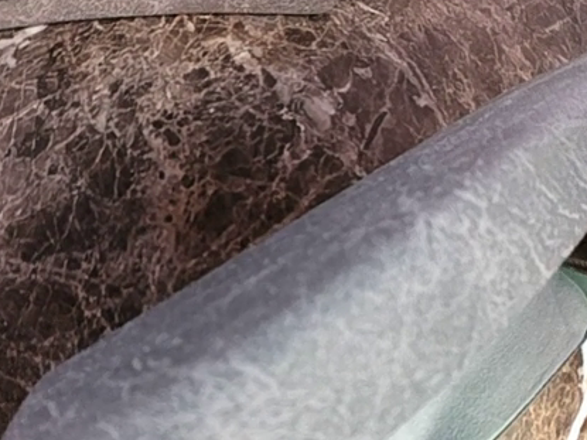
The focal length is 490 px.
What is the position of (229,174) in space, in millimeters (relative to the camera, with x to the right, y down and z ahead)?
(-18, -13, 136)

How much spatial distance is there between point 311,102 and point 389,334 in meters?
0.113

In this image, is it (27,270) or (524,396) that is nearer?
(27,270)

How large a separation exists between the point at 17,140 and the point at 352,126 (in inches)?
4.00

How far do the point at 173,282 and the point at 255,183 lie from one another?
0.119ft

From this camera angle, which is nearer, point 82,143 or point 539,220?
point 539,220

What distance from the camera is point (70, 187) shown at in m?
0.122

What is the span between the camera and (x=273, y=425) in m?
0.043

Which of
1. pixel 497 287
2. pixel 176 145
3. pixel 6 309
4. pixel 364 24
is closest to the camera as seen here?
pixel 497 287

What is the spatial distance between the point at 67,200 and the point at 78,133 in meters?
0.020

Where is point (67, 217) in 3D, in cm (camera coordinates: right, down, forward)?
(-6.0, -0.1, 11.9)

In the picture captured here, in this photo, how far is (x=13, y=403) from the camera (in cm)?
10.2

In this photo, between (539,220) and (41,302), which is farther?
(41,302)

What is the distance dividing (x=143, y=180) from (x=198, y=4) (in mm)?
59

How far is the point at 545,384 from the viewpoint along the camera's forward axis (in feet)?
0.472

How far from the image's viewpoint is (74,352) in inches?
4.35

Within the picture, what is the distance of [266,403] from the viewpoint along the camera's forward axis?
43 mm

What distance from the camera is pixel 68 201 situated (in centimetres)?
12.0

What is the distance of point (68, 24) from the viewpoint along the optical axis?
0.134 meters

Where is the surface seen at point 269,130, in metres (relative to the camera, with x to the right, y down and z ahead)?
(-0.007, -0.027, 0.143)

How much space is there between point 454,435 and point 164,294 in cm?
9.3

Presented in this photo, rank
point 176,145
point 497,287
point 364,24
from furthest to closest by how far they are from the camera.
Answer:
point 364,24 > point 176,145 > point 497,287

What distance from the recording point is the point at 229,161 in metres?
0.137
